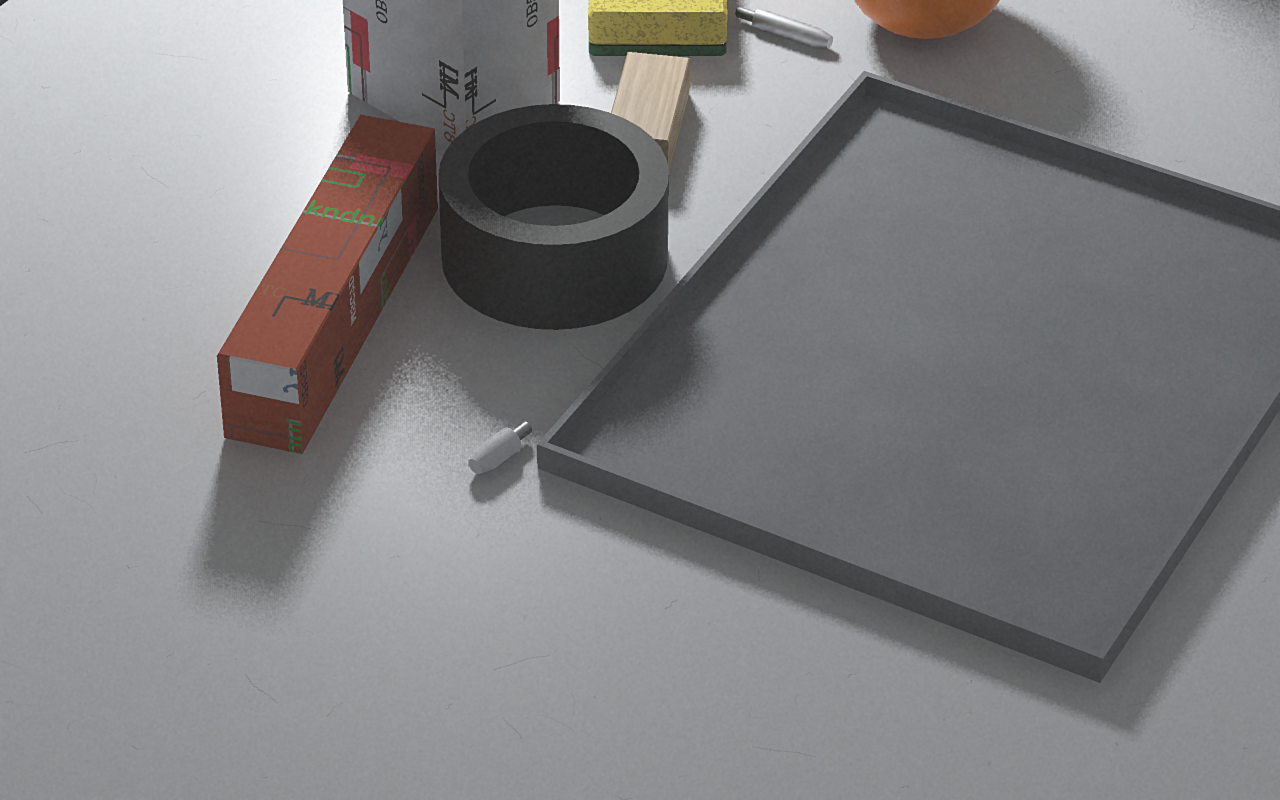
Can you measure the plug @ (498, 448) to the block @ (654, 96)?
A: 0.12 m B: 0.50 m C: 0.24 m
-> C
camera to the plug @ (498, 448) distance pls
A: 7.44 m B: 1.60 m C: 3.45 m
-> B
The box @ (328, 285) — depth?
A: 1.62 m B: 0.98 m C: 0.60 m
-> A
Let me know whether pixel (860, 447) is farther from the camera than 0.93 m.
A: Yes B: No
-> A
Distance of the box @ (328, 285) relative to pixel (762, 453)?
A: 0.20 m B: 0.28 m
-> A
Judging from the image, how far is pixel (264, 362) from pixel (770, 200)?
A: 0.59 m B: 0.28 m
-> B
